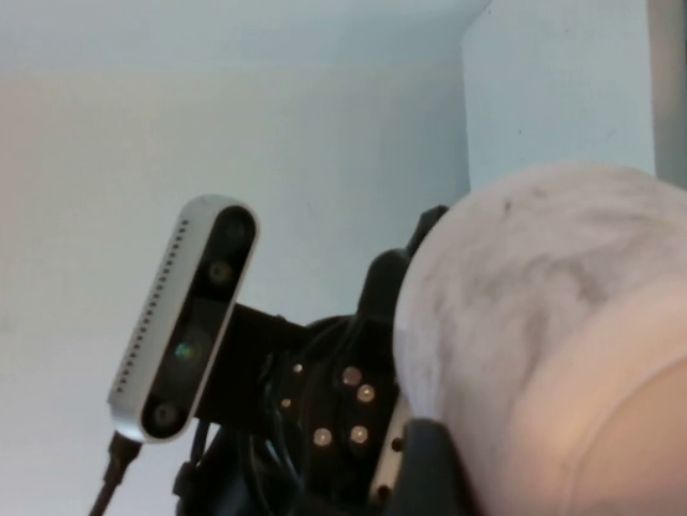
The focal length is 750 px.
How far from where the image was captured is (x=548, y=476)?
0.10m

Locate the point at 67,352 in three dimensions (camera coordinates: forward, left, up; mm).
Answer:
(1316, 477, -165)

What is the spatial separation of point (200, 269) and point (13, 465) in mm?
1244

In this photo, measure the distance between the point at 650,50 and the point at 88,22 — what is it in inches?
30.72

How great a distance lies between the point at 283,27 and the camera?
1.17 m

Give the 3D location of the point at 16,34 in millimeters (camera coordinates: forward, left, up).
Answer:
(1141, 484, 332)

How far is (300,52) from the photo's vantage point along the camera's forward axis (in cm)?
132.6

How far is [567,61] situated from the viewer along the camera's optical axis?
2.830ft

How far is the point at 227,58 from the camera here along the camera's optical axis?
1.34 metres

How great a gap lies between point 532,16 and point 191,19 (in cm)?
48.3

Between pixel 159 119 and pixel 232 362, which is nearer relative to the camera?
pixel 232 362

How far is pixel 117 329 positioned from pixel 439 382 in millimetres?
1267

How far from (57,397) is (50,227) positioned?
294 millimetres

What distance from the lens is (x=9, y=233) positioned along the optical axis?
130.4 cm

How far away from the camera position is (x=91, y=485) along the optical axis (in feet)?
4.36

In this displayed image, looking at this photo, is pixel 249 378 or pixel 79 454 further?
pixel 79 454

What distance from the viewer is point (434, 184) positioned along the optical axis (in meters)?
1.42

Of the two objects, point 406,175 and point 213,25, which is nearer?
point 213,25

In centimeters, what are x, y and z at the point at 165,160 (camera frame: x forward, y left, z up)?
(132.6, 31.0, 17.0)

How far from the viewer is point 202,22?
1124mm

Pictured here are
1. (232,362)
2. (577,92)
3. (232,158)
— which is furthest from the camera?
(232,158)

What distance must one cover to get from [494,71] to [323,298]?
51.5 centimetres

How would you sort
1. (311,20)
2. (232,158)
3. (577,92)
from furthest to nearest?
(232,158), (311,20), (577,92)
